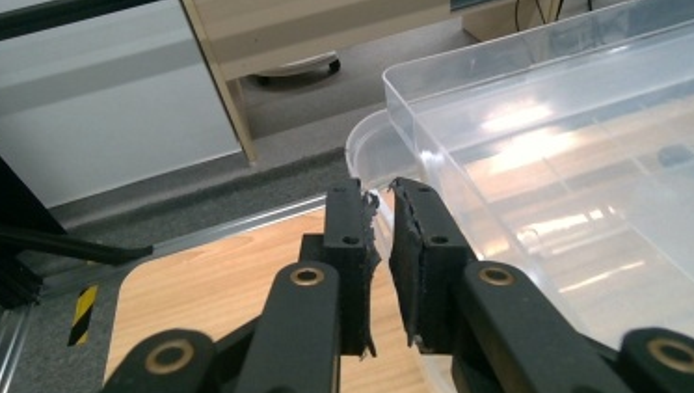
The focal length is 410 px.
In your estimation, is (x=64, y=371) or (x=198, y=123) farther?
(x=198, y=123)

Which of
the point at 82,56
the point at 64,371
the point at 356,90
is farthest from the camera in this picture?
the point at 356,90

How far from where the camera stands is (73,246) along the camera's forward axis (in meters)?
1.120

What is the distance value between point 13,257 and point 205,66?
77.5 cm

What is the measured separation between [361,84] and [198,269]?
1.495 metres

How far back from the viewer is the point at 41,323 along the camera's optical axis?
3.612ft

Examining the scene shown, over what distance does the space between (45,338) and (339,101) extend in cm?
126.2

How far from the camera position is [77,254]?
1126 mm

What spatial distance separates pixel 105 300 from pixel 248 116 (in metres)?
0.900

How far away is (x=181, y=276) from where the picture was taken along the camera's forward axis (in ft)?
1.233

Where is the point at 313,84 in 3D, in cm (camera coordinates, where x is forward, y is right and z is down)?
(181.3, -15.2, -50.5)

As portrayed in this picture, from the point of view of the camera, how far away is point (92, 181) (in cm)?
132.7

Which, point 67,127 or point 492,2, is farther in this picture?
point 492,2

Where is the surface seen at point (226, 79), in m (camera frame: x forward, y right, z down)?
(1.263, -0.384, -0.372)

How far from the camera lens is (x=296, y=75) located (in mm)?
1890

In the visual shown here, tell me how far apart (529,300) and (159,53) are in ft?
4.212

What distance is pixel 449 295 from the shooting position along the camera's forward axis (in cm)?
8.0

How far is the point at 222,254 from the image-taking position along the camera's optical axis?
0.388 metres

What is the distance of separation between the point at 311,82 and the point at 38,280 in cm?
125.9

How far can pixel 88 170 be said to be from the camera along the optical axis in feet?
4.257

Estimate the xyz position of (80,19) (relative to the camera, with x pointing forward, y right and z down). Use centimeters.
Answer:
(76.7, -52.2, -34.7)

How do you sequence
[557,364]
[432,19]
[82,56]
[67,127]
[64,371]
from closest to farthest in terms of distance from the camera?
[557,364]
[64,371]
[82,56]
[67,127]
[432,19]

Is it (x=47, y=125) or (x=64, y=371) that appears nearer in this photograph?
(x=64, y=371)
